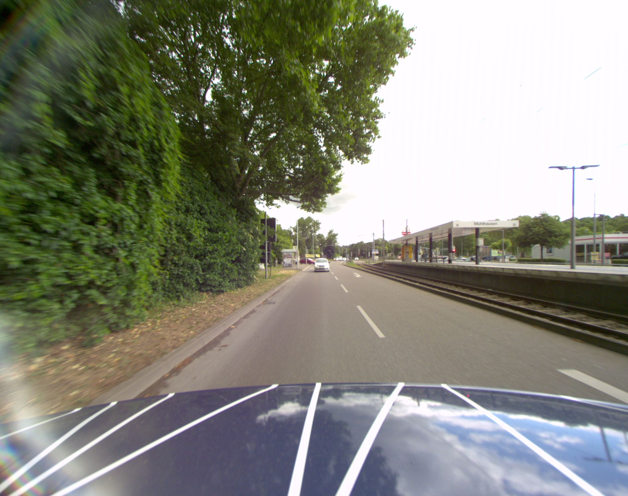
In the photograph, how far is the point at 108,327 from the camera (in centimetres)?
388

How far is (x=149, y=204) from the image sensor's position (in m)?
4.42

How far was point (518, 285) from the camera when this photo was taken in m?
10.3

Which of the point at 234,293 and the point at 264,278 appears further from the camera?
the point at 264,278

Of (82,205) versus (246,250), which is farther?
(246,250)

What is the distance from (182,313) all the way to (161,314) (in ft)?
1.55

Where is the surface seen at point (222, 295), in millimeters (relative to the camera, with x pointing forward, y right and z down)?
(9432, -3516, 1852)

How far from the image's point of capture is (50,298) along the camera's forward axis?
9.77 ft

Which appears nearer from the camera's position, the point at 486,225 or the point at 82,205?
the point at 82,205

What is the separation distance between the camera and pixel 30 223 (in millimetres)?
2774

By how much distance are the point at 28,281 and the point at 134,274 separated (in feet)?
4.75

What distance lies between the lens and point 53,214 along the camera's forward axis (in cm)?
322

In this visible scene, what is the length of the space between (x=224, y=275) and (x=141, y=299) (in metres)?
4.73

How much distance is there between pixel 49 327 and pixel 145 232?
6.36 ft

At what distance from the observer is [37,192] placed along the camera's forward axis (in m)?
3.04

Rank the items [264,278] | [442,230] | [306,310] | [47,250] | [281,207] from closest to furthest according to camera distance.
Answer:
[47,250], [306,310], [442,230], [264,278], [281,207]

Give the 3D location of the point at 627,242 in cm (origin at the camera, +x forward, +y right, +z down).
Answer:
(3551, 4673, -82)

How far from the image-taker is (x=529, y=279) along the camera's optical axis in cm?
898

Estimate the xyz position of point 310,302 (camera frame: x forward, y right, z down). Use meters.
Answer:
(9.09, -0.13, 2.06)

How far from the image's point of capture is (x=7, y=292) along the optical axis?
2.79m

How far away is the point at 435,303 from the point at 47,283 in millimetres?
9019

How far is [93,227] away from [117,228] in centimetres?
49

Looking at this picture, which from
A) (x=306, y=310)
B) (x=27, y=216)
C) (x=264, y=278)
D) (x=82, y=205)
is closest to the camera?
(x=27, y=216)
